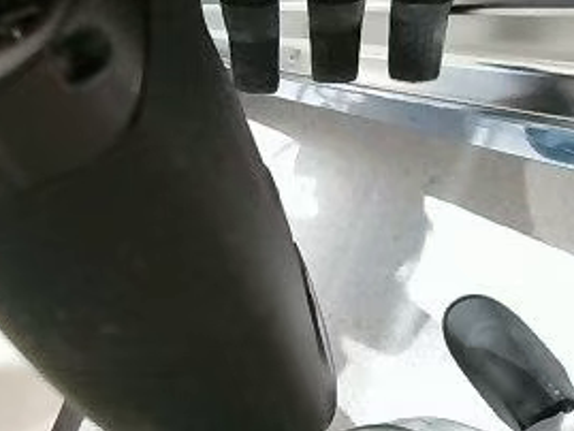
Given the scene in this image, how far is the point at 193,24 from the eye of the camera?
6.0 cm

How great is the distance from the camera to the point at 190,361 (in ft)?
0.25

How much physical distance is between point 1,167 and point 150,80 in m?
0.01

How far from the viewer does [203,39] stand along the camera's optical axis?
62 mm

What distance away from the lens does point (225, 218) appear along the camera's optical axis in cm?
6.8

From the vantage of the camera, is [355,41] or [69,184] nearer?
[69,184]

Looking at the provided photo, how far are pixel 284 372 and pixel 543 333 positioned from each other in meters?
0.57

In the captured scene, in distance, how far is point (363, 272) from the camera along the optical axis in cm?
67.6

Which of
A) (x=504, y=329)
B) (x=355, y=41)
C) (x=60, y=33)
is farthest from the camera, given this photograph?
(x=504, y=329)

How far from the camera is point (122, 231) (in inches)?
2.39

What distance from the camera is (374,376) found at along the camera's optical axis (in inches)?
26.17

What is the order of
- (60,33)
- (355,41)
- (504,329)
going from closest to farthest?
(60,33)
(355,41)
(504,329)

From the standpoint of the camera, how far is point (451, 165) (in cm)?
64.2

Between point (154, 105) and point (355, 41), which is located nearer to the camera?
point (154, 105)

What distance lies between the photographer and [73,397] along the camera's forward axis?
3.14 inches

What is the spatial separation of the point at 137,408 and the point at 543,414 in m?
0.53

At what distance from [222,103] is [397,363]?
0.62 meters

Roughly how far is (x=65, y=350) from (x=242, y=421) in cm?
3.0

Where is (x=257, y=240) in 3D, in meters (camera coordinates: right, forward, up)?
(-0.003, 0.074, -0.003)

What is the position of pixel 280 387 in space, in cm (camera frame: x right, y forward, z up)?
(-0.1, 9.1, -2.4)

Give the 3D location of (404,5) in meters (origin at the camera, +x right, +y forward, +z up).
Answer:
(0.026, 0.142, 0.047)

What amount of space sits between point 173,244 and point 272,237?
0.65 inches
